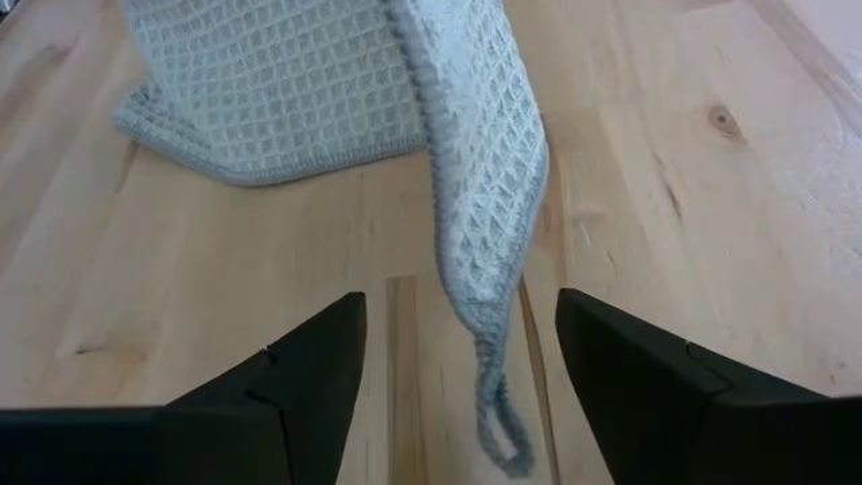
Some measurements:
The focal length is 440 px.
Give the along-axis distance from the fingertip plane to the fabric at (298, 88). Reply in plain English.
Moving straight along its axis, the tool tip reaches the level of the fabric at (298, 88) after 9.9 centimeters.
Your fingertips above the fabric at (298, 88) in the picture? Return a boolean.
False.
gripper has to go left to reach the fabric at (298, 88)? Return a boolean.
true
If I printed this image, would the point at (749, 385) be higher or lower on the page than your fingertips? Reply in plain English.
In the image, the point at (749, 385) appears lower than the fingertips.
